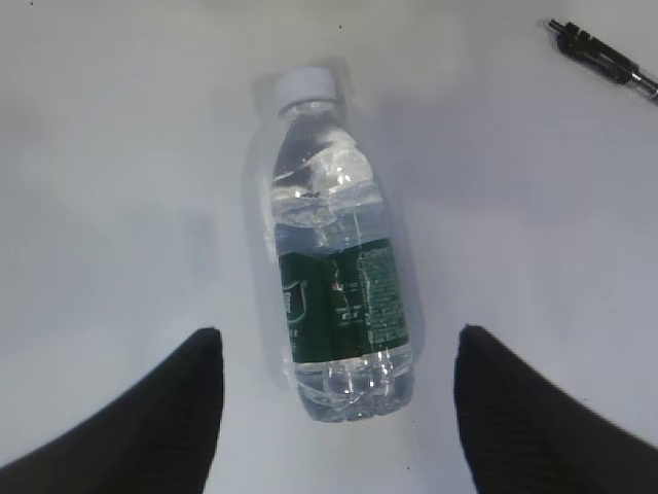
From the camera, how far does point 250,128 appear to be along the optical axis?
30.2 centimetres

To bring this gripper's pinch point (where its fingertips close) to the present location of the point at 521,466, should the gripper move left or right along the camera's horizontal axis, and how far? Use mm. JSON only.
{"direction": "right", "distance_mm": 29}

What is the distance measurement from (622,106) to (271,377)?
26.3 cm

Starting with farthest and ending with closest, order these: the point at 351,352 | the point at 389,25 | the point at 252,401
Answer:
the point at 389,25
the point at 252,401
the point at 351,352

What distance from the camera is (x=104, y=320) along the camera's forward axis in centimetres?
29.0

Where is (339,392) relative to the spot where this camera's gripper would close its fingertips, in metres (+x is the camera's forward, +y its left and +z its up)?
(0.115, -0.003, -0.043)

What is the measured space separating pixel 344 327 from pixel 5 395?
0.657 ft

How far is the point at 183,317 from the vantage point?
0.955 feet

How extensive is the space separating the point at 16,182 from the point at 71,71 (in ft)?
0.24

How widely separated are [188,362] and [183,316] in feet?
0.66

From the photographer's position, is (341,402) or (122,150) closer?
(341,402)

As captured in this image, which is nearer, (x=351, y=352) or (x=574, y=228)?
(x=351, y=352)

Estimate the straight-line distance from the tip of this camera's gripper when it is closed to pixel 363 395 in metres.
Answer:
0.12

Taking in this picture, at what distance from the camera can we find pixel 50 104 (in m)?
0.30

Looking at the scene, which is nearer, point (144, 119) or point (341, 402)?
point (341, 402)

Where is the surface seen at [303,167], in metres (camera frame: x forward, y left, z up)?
(0.249, 0.012, 0.031)

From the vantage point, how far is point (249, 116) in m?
0.30

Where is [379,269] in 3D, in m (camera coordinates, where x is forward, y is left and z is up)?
(0.243, -0.024, -0.019)

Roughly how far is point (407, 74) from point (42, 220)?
0.758ft

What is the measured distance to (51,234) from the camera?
29.4 cm

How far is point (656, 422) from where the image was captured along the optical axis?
0.957ft

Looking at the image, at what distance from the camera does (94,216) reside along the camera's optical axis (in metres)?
0.29

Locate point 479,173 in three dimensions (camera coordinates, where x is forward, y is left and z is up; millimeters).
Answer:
(302, -90, 34)

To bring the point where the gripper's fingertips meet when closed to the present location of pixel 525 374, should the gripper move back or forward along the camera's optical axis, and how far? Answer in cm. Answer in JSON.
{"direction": "back", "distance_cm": 2.6}

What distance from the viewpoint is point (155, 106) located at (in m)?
0.30

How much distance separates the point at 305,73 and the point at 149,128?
4.07 inches

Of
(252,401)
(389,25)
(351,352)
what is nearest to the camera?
(351,352)
